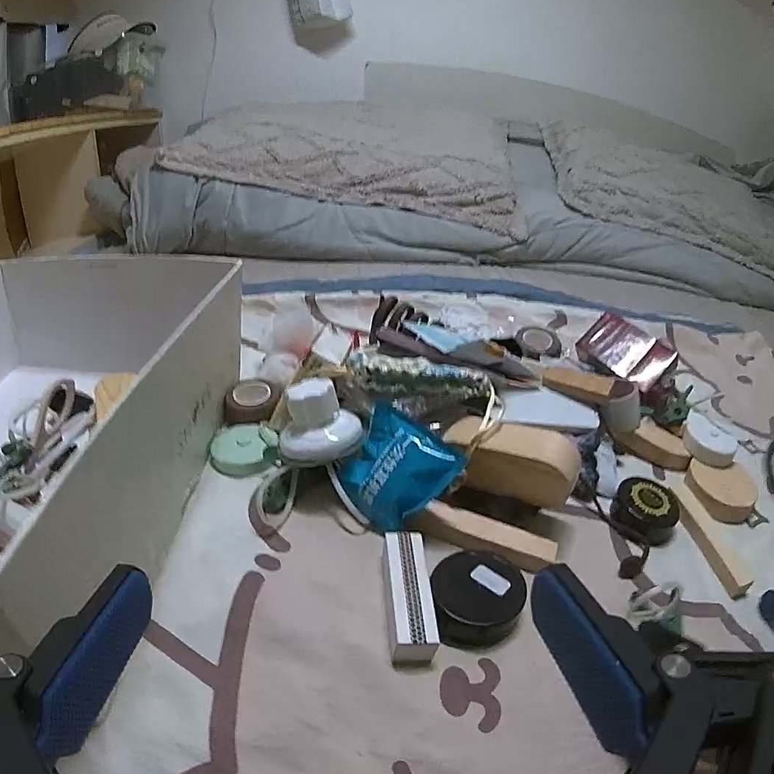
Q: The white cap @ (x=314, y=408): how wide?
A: Roughly 2.9 centimetres.
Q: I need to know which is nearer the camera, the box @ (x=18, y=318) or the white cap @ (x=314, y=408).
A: The white cap.
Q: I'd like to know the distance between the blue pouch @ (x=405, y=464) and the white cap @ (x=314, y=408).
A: Roughly 6.0 centimetres.
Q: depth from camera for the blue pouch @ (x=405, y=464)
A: Roughly 24.0 centimetres.
